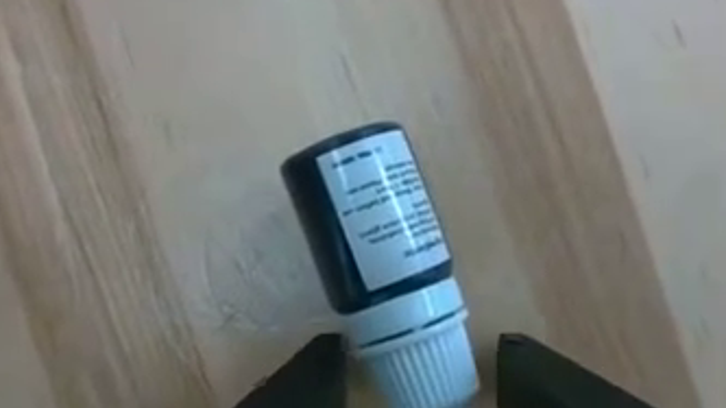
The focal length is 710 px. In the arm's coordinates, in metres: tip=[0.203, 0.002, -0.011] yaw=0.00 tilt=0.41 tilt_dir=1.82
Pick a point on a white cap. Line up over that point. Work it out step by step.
White cap: pixel (410, 343)
Going straight down, the gripper lands at: (435, 373)
Offset right in the image ≈ -0.003 m
Offset up in the image ≈ 0.005 m
Image right, in the arm's axes = (cos(yaw), sin(yaw)) = (cos(0.00), sin(0.00)) = (1.000, 0.000)
Image up, in the arm's axes = (-sin(yaw), cos(yaw)) = (0.000, 1.000)
Move = offset right * image right + offset up * image up = -0.003 * (1.000, 0.000) + 0.005 * (0.000, 1.000) = (-0.003, 0.005) m
Goal = tip + move = (0.203, 0.002) + (-0.003, 0.005) = (0.200, 0.007) m
Distance to move = sqrt((-0.003)^2 + 0.005^2) = 0.006 m
Lined up before the move (within 0.02 m)? 0.006 < 0.02, so yes
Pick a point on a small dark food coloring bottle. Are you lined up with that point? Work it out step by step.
Small dark food coloring bottle: pixel (354, 180)
Going straight down, the gripper lands at: (435, 373)
Offset right in the image ≈ -0.011 m
Offset up in the image ≈ 0.028 m
Image right, in the arm's axes = (cos(yaw), sin(yaw)) = (cos(0.00), sin(0.00)) = (1.000, 0.000)
Image up, in the arm's axes = (-sin(yaw), cos(yaw)) = (0.000, 1.000)
Move = offset right * image right + offset up * image up = -0.011 * (1.000, 0.000) + 0.028 * (0.000, 1.000) = (-0.011, 0.028) m
Goal = tip + move = (0.203, 0.002) + (-0.011, 0.028) = (0.192, 0.030) m
Distance to move = sqrt((-0.011)^2 + 0.028^2) = 0.030 m
Lined up (within 0.02 m)? 0.030 >= 0.02, so no
